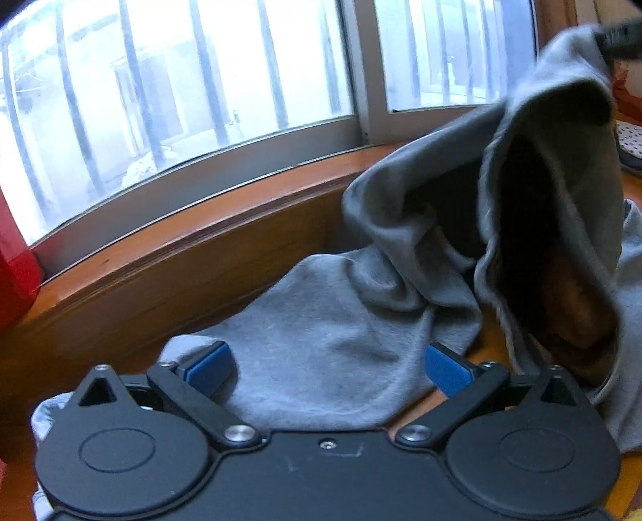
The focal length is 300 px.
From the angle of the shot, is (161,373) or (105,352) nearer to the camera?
(161,373)

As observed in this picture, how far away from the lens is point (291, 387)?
0.237 m

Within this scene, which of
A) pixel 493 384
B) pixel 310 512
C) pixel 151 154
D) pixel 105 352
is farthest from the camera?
pixel 151 154

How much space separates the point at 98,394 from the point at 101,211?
0.377 meters

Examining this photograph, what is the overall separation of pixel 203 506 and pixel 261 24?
547 mm

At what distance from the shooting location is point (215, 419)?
0.214 ft

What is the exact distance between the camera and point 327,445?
5.9 cm

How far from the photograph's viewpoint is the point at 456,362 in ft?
0.351

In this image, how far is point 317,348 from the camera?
0.259 metres

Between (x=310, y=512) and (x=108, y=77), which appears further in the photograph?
(x=108, y=77)

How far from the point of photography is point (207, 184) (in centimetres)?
39.1

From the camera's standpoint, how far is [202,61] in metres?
0.350

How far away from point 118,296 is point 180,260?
8.6 cm

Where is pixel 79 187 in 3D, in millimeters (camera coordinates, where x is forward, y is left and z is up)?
(342, 393, 137)

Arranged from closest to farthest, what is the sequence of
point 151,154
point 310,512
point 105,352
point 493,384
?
point 310,512 → point 493,384 → point 105,352 → point 151,154

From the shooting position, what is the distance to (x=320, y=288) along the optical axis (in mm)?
284

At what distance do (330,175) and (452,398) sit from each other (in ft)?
1.102

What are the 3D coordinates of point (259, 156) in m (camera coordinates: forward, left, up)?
(0.412, 0.096, 0.173)

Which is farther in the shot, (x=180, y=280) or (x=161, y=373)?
(x=180, y=280)

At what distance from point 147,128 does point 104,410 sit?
18.27 inches

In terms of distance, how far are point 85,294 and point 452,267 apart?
38.5cm

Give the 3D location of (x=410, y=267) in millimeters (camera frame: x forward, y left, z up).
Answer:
(244, -72, 4)

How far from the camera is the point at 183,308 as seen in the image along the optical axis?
0.315 meters
